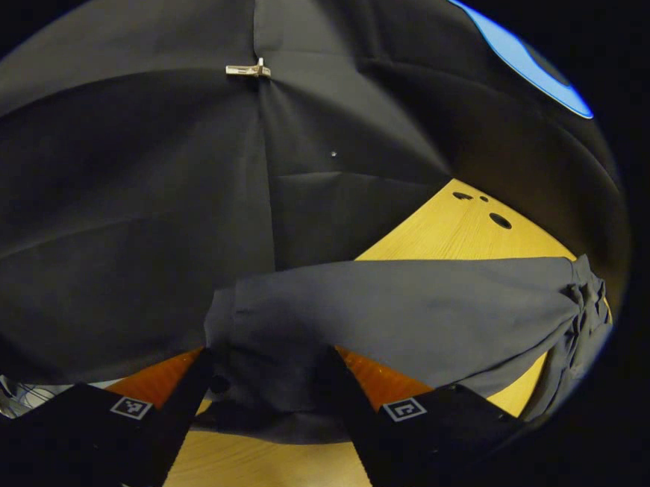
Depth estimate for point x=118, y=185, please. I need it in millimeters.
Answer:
Roughly 300 millimeters.
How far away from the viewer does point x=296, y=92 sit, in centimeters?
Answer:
It's roughly 42.3 centimeters from the lens.
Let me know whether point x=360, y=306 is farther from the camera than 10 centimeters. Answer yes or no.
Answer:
yes
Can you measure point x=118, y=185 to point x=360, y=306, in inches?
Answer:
My estimate is 17.7 inches.
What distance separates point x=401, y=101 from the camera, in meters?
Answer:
The camera is 0.439 meters from point x=401, y=101.
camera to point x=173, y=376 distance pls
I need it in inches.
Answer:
Roughly 3.5 inches.
